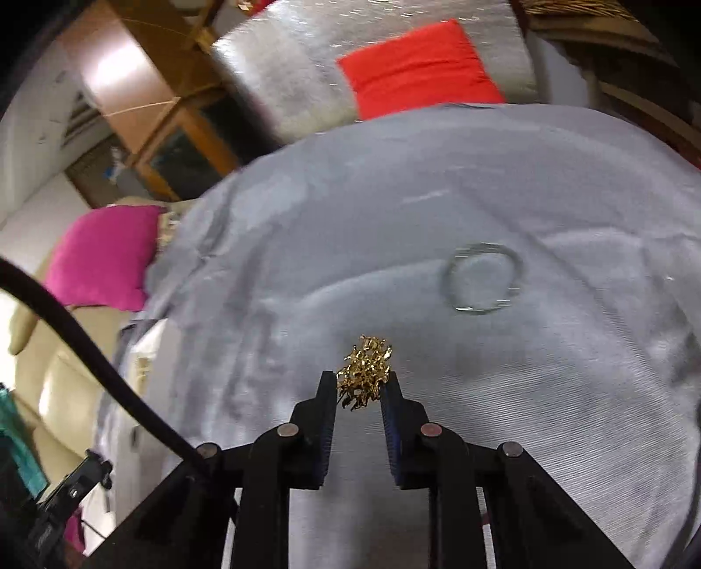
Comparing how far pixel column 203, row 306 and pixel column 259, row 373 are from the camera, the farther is pixel column 203, row 306.
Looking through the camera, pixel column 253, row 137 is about 83.4 cm away.
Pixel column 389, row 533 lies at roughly 11.1 cm from the camera.
